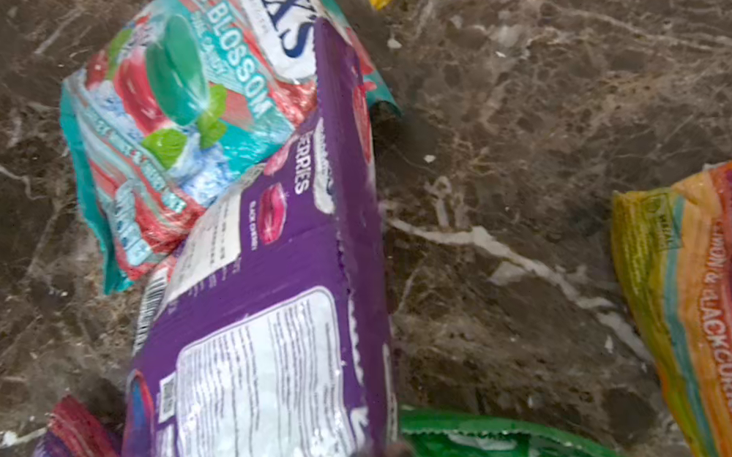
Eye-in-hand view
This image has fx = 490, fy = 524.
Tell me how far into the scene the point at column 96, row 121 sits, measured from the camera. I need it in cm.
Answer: It's about 24.2 cm away.
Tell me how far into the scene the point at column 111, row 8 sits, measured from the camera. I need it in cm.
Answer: It's about 29.5 cm away.
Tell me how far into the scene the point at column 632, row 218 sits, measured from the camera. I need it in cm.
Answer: It's about 16.5 cm away.
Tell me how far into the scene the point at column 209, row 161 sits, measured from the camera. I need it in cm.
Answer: It's about 20.7 cm away.
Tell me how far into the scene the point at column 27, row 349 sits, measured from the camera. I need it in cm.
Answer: It's about 26.7 cm away.
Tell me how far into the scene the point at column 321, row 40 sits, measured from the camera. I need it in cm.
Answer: It's about 13.2 cm away.
